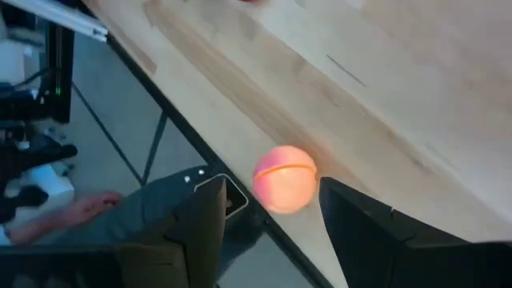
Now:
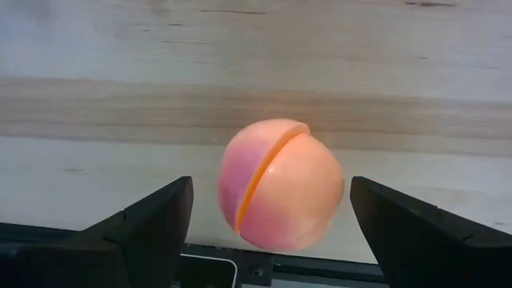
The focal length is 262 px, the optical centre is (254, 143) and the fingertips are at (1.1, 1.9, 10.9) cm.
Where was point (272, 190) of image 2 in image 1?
[275, 180]
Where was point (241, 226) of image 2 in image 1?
[255, 182]
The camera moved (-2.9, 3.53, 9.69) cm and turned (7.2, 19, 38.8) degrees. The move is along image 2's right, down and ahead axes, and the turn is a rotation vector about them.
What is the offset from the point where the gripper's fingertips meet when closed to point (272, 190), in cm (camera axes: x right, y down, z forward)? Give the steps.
In image 1: (275, 180)
Lens distortion: small
Without the rotation = (275, 180) rotated by (-7.2, -19, -38.8) degrees = (224, 220)
Parallax in x = 224 - 272 = -48 px
Pixels from centre = 224 - 254 = -30 px
Depth = (focal length * move right - pixels from centre * move ahead) / parallax = (262 * (-2.9) - (-30) * 9.69) / (-48) = (-759.8 - (-290.7)) / (-48) = -469.1 / (-48) = 9.8 cm
Right of the camera = (x - centre x) * depth / focal length = (272 - 254) * 9.8 / 262 = 0.7 cm
Down from the camera = (y - centre y) * depth / focal length = (190 - 143) * 9.8 / 262 = 1.8 cm
From the fingertips = (right, down, depth) - fingertips = (0.7, 1.8, 9.8) - (1.1, 1.9, 10.9) = (-0.4, -0.1, -1.1) cm
Would closing now pinch that exact spot? yes
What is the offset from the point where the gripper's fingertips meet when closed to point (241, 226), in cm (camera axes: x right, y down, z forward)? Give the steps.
In image 1: (255, 182)
Lens distortion: small
Without the rotation = (255, 182) rotated by (-7.2, -19, -38.8) degrees = (209, 236)
Parallax in x = 209 - 241 = -32 px
Pixels from centre = 209 - 254 = -45 px
Depth = (focal length * move right - pixels from centre * move ahead) / parallax = (262 * (-2.9) - (-45) * 9.69) / (-32) = (-759.8 - (-436.05)) / (-32) = -323.75 / (-32) = 10.1 cm
Right of the camera = (x - centre x) * depth / focal length = (241 - 254) * 10.1 / 262 = -0.5 cm
Down from the camera = (y - centre y) * depth / focal length = (226 - 143) * 10.1 / 262 = 3.2 cm
From the fingertips = (right, down, depth) - fingertips = (-0.5, 3.2, 10.1) - (1.1, 1.9, 10.9) = (-1.6, 1.3, -0.8) cm
Would closing now pinch that exact spot? yes
